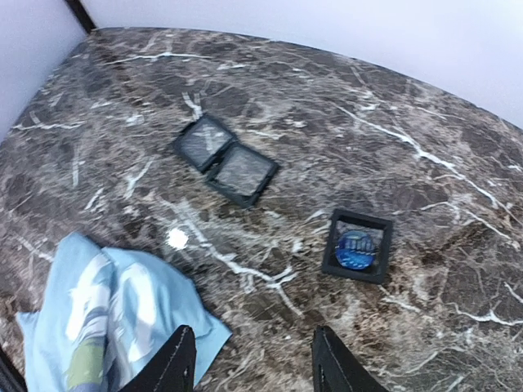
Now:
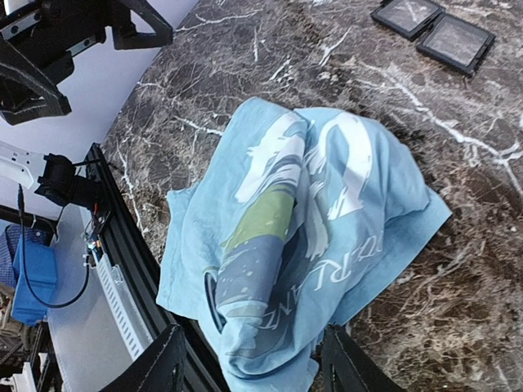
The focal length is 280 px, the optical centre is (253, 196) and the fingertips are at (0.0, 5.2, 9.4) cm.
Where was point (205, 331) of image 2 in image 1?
out of view
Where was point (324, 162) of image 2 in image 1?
[122, 310]
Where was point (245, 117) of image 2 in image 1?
[65, 256]
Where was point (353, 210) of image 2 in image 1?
[142, 356]
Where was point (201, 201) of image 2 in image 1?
[43, 333]
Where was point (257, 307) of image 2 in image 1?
out of view
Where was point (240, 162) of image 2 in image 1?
[66, 302]
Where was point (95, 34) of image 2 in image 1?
out of view
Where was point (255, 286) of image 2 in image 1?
out of view
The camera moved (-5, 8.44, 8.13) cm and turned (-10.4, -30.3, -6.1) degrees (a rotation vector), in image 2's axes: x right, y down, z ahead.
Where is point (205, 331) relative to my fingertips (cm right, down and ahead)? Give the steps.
In image 1: out of view, so can't triangulate
Estimated depth ≈ 23.5 cm
Right of the camera ≈ -4.5 cm
Down from the camera ≈ 12.4 cm
Offset = (right, down, depth) - fingertips = (-4.5, 12.4, 23.5) - (0.0, 5.2, 9.4) = (-4.5, 7.2, 14.1) cm
Would the fingertips close on that exact spot? no
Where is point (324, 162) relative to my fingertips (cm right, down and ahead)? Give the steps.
In image 1: (122, 310)
Lens distortion: too large to triangulate
Estimated depth ≈ 21.4 cm
Right of the camera = (x - centre x) * depth / focal length = (324 - 253) * 21.4 / 280 = 5.4 cm
Down from the camera = (y - centre y) * depth / focal length = (162 - 196) * 21.4 / 280 = -2.6 cm
Offset = (right, down, depth) - fingertips = (5.4, -2.6, 21.4) - (0.0, 5.2, 9.4) = (5.4, -7.8, 12.0) cm
Would the fingertips close on that exact spot? no
